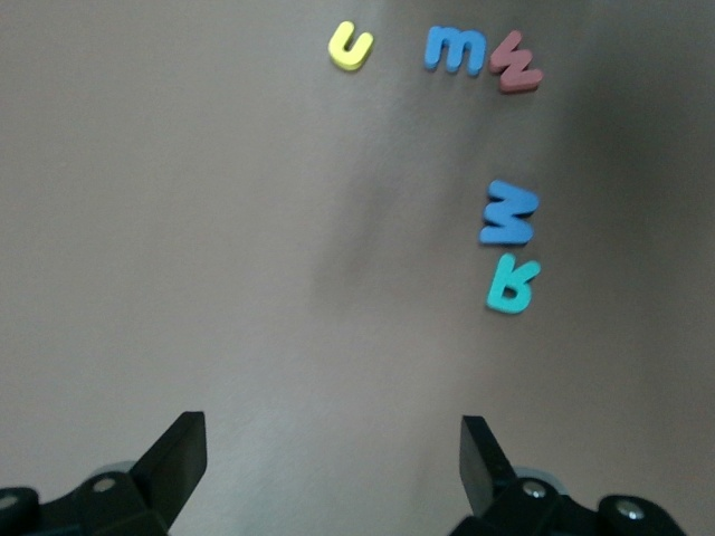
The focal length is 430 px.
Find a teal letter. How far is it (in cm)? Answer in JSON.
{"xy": [507, 278], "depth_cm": 26.9}
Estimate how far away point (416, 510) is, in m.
0.279
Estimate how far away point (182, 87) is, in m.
0.286
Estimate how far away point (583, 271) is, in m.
0.272
